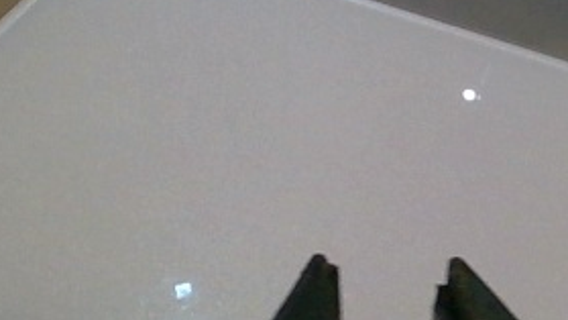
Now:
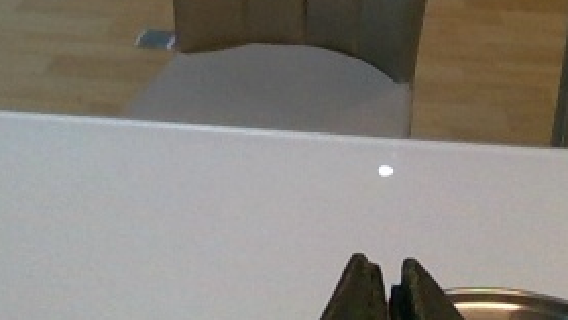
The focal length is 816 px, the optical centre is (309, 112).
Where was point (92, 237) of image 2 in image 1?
[356, 156]
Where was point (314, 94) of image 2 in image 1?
[514, 11]
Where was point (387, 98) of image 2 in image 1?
out of view
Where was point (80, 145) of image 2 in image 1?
[330, 23]
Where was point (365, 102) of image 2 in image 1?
out of view
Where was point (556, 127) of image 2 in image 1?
out of view
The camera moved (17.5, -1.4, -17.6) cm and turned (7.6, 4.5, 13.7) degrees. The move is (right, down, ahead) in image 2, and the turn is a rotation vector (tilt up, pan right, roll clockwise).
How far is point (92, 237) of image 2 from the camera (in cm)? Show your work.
Same point in image 1: (356, 156)
Lens distortion: small
Corrected for the turn = (356, 156) rotated by (-7.6, -4.5, -13.7) degrees = (315, 260)
Disparity in x = 315 − 92 = 223 px
Pixels from centre = 315 − 309 = 6 px
Depth = (focal length × move right − pixels from centre × move ahead) ÷ disparity = (816 × 17.5 − 6 × (-17.6)) ÷ 223 = (14280 − (-105.6)) ÷ 223 = 14385.6 ÷ 223 = 64.5 cm
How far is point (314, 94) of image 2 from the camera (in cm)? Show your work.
Same point in image 1: (514, 11)
Lens distortion: small
Corrected for the turn = (514, 11) rotated by (-7.6, -4.5, -13.7) degrees = (430, 83)
Disparity in x = 430 − 314 = 116 px
Pixels from centre = 430 − 309 = 121 px
Depth = (focal length × move right − pixels from centre × move ahead) ÷ disparity = (816 × 17.5 − 121 × (-17.6)) ÷ 116 = (14280 − (-2129.6)) ÷ 116 = 16409.6 ÷ 116 = 141.5 cm
